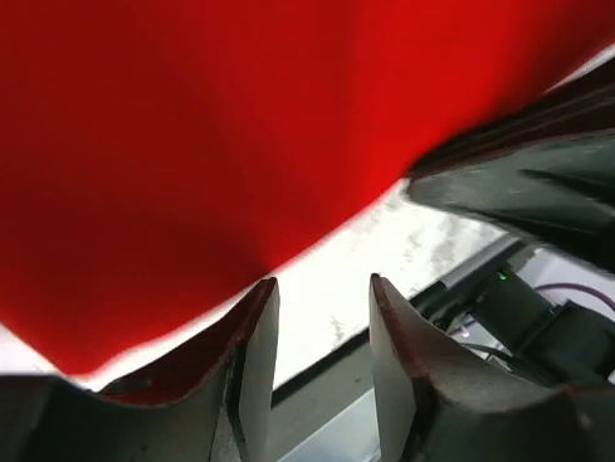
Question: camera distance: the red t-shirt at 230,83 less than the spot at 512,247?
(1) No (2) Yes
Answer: (2)

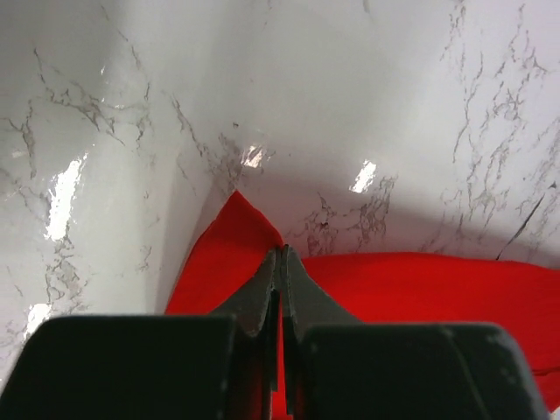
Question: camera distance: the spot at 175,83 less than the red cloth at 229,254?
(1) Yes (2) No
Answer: (1)

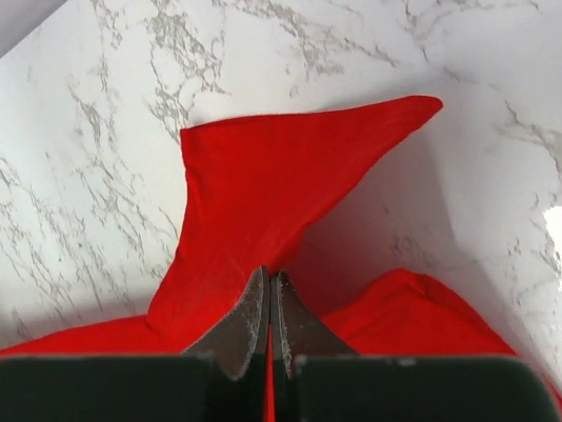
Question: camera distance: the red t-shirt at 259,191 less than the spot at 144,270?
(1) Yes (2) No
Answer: (1)

